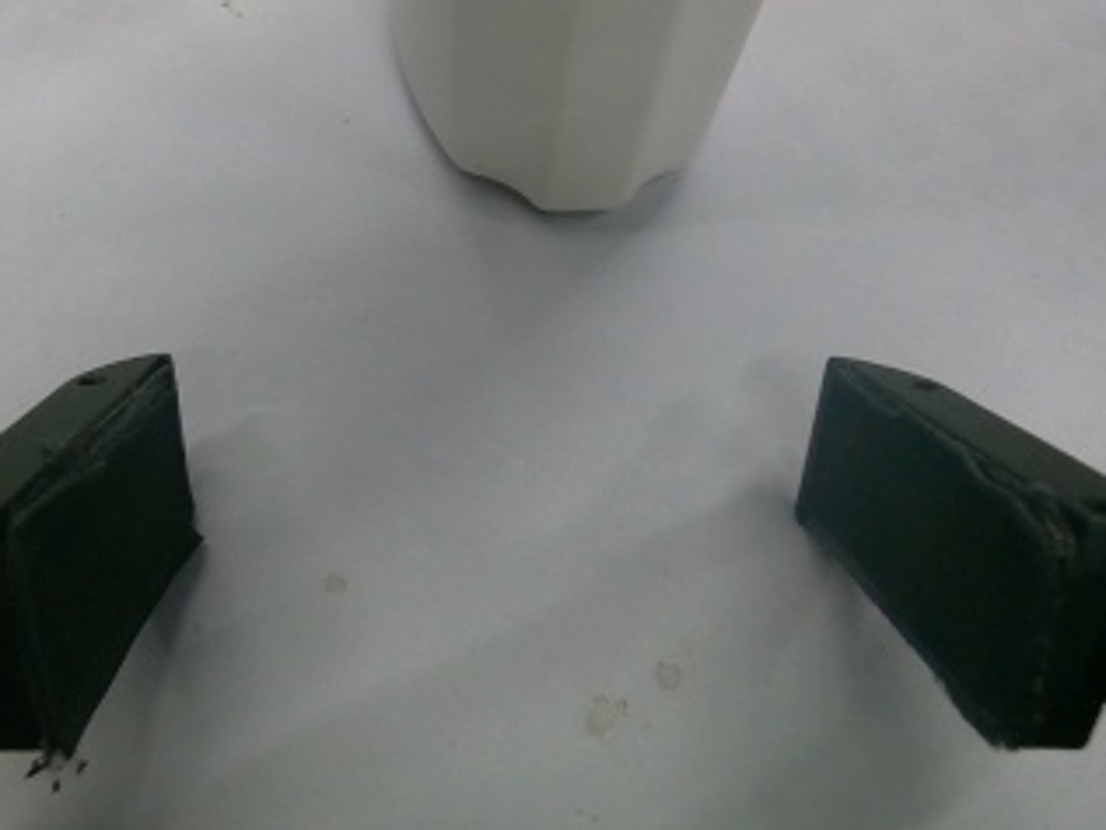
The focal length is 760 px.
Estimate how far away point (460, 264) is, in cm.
12.0
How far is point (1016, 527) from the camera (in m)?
0.06
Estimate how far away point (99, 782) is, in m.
0.09
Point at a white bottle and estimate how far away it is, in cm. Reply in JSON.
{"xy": [565, 78], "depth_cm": 10.0}
